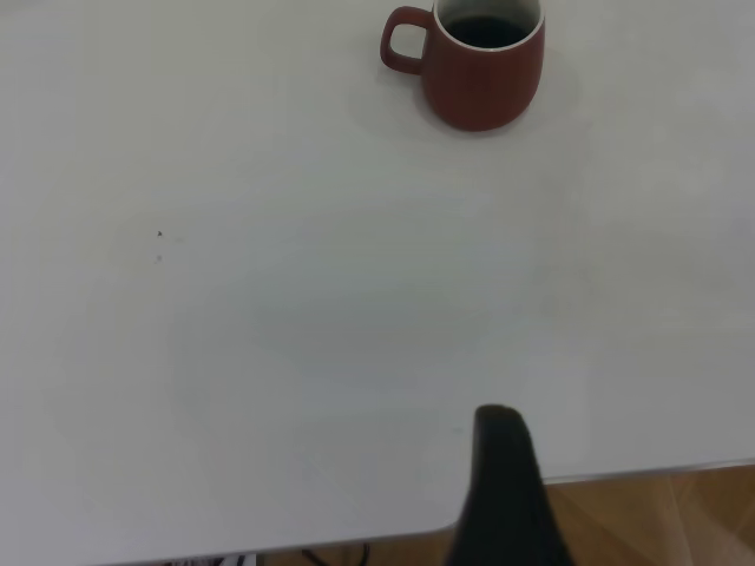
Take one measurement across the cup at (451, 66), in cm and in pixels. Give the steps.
Physical span ≈ 13.0 cm
Edge pixels: (387, 66), (542, 66)
Apparent span = 542 − 387 = 155 px
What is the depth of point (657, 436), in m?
0.476
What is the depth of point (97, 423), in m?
0.496
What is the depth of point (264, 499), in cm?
46.8
